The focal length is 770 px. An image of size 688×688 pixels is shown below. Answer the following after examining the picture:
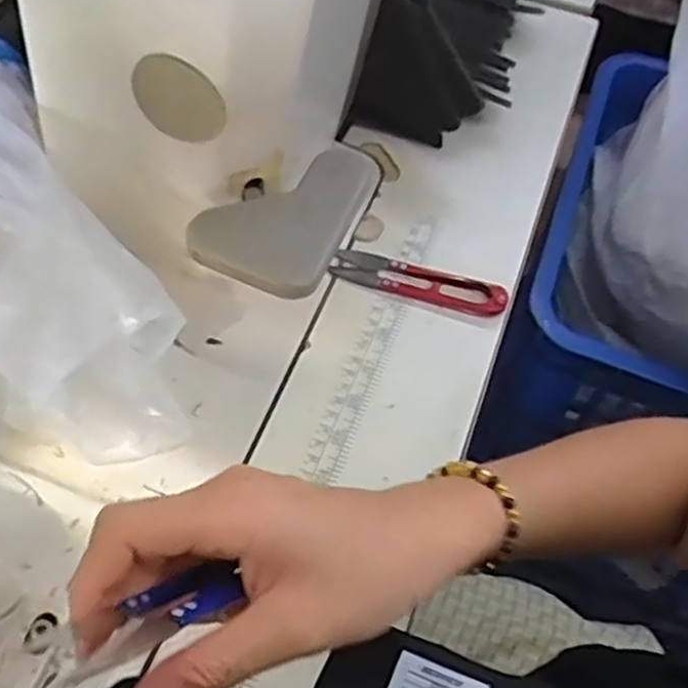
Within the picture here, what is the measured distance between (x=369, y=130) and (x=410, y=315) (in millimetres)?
161

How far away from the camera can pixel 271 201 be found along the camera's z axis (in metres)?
0.409

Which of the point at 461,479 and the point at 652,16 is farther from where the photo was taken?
the point at 652,16

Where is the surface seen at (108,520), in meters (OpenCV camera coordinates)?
(-0.072, 0.054, 0.236)

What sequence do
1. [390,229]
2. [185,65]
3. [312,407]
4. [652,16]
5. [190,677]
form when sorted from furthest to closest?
[652,16] → [390,229] → [312,407] → [185,65] → [190,677]

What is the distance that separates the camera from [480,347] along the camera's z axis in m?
0.466

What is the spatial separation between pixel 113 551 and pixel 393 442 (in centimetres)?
22.2

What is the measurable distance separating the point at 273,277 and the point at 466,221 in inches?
7.87

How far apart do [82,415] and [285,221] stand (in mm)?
144

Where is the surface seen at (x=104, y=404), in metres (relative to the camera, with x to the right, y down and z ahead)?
(-0.124, 0.031, 0.403)

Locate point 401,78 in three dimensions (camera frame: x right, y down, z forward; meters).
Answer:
(0.041, -0.188, 0.551)

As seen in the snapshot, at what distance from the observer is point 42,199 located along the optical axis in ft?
1.273

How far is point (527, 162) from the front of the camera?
582 millimetres

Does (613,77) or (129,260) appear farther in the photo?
(613,77)

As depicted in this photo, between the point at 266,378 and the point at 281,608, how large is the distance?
0.751 ft

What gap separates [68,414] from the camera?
1.287ft

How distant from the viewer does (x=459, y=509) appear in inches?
11.63

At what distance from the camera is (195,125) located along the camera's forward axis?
0.374 meters

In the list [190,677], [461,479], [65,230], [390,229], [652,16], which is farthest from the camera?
[652,16]

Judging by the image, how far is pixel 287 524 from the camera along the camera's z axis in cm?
24.6

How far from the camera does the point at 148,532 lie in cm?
23.4

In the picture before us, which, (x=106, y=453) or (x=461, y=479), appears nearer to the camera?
(x=461, y=479)

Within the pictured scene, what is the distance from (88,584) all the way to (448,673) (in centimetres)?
12.4
